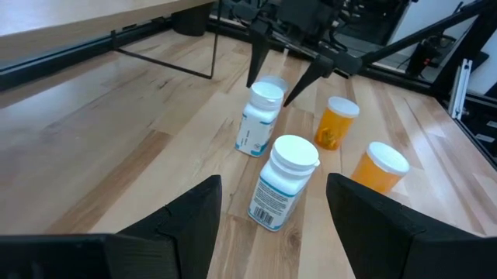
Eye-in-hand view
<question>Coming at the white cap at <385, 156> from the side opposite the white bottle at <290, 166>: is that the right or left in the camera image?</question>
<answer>right</answer>
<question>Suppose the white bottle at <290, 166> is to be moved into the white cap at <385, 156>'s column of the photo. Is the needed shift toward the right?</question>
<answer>yes</answer>
